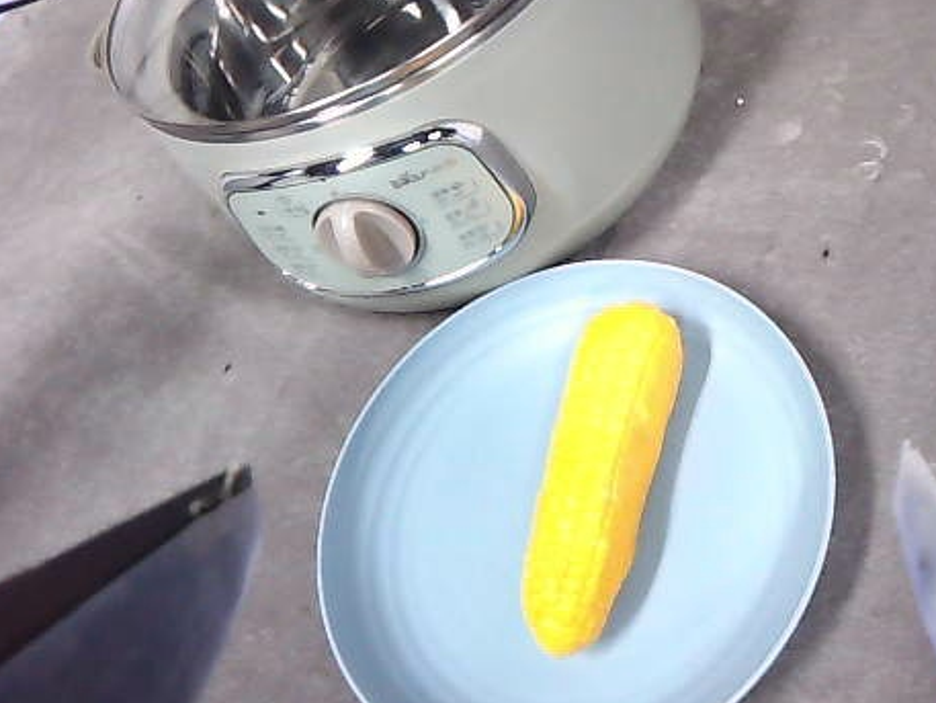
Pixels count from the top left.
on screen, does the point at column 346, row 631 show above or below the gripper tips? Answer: below
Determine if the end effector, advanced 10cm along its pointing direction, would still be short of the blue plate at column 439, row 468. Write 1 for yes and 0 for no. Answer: 1
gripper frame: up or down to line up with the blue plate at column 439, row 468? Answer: down
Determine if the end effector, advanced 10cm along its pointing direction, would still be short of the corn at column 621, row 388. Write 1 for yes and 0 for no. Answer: 1
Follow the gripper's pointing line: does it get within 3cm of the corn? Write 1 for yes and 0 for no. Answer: 0
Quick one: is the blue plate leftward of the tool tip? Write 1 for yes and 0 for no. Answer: 1
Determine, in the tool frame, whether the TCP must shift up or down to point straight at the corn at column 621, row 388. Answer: down
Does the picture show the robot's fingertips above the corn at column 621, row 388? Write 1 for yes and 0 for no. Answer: 0
